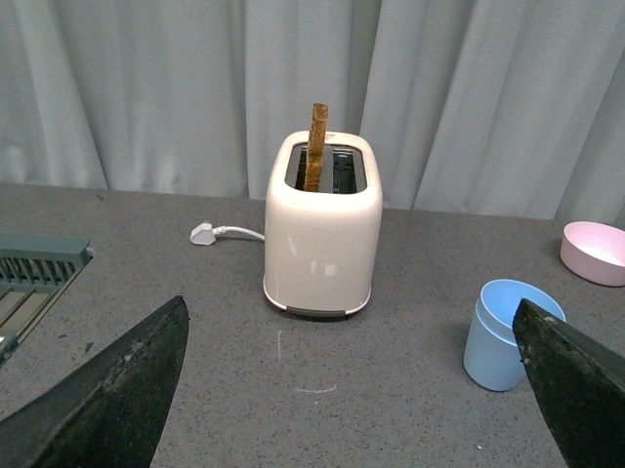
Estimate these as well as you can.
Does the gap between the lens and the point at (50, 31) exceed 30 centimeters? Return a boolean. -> True
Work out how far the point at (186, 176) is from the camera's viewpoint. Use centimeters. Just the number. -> 71
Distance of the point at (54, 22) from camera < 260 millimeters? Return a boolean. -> False
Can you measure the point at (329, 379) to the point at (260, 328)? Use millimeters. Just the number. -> 104
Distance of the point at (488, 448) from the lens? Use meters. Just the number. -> 0.35
